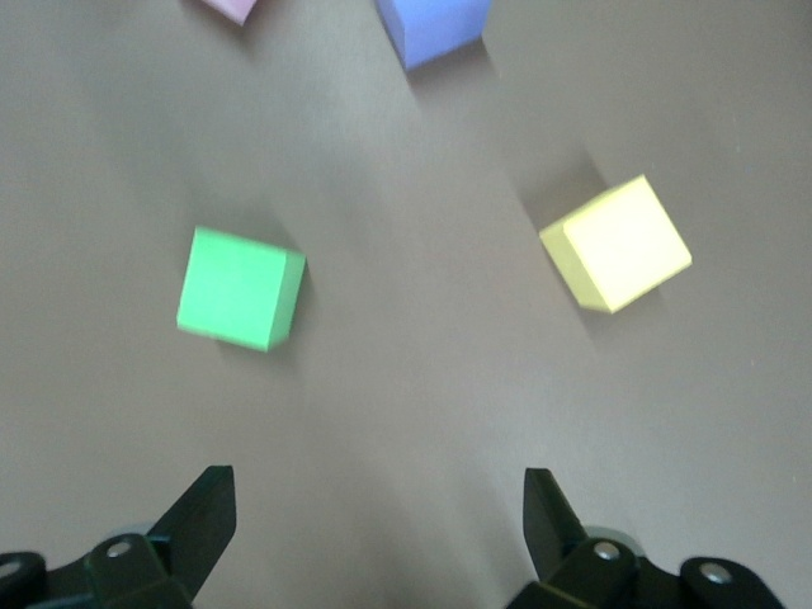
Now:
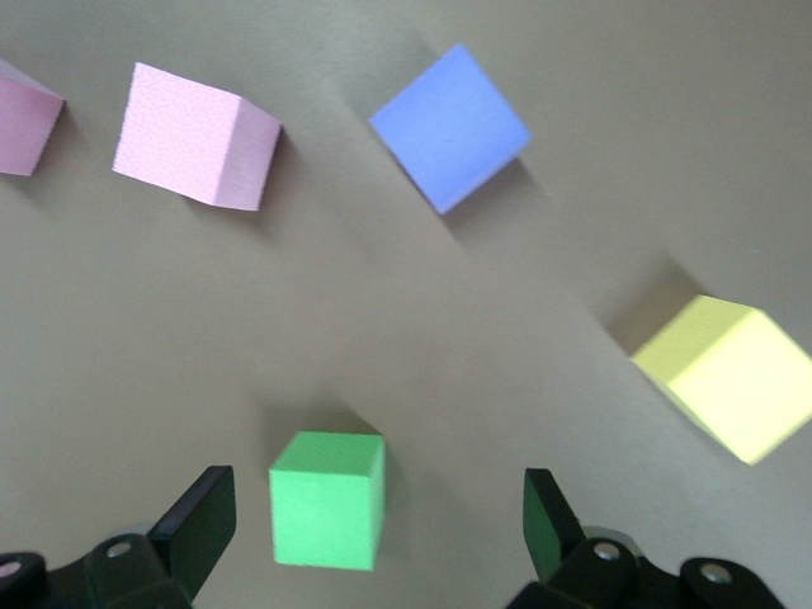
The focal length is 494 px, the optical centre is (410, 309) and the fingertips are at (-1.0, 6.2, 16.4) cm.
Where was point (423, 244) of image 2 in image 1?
[385, 92]
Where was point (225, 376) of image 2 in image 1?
[172, 169]
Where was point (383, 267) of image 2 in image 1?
[346, 106]
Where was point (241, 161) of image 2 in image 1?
out of view
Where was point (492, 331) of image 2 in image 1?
[426, 184]
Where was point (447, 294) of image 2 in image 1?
[394, 142]
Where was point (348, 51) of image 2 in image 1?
out of view
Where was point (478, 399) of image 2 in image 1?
[399, 242]
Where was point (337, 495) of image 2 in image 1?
[254, 270]
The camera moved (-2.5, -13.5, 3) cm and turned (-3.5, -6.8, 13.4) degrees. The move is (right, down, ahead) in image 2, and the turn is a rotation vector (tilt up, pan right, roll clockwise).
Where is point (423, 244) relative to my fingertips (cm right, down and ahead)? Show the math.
Match in image 1: (385, 92)
Lens distortion: small
Without the rotation = (385, 92) rotated by (3.5, 6.8, -13.4) degrees = (389, 62)
Shift in y = 62 - 244 = -182 px
Pixels from centre = 62 - 309 = -247 px
Depth = (focal length · move down - pixels from centre · move ahead) / shift = (494 · (-13.5) - (-247) · 3) / (-182) = (-6669 - (-741)) / (-182) = -5928 / (-182) = 32.6 cm
Right of the camera = (x - centre x) · depth / focal length = (423 - 410) · 32.6 / 494 = 0.9 cm
Down from the camera = (y - centre y) · depth / focal length = (244 - 309) · 32.6 / 494 = -4.3 cm
Offset = (right, down, depth) - fingertips = (0.9, -4.3, 32.6) - (-1.0, 6.2, 16.4) = (1.9, -10.5, 16.2) cm
Between the fingers? no
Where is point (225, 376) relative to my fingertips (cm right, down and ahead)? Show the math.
Match in image 1: (172, 169)
Lens distortion: small
Without the rotation = (172, 169) rotated by (3.5, 6.8, -13.4) degrees = (209, 195)
Shift in y = 195 - 376 = -181 px
Pixels from centre = 195 - 309 = -114 px
Depth = (focal length · move down - pixels from centre · move ahead) / shift = (494 · (-13.5) - (-114) · 3) / (-181) = (-6669 - (-342)) / (-181) = -6327 / (-181) = 35.0 cm
Right of the camera = (x - centre x) · depth / focal length = (225 - 410) · 35.0 / 494 = -13.1 cm
Down from the camera = (y - centre y) · depth / focal length = (376 - 309) · 35.0 / 494 = 4.7 cm
Offset = (right, down, depth) - fingertips = (-13.1, 4.7, 35.0) - (-1.0, 6.2, 16.4) = (-12.1, -1.5, 18.6) cm
Between the fingers? no
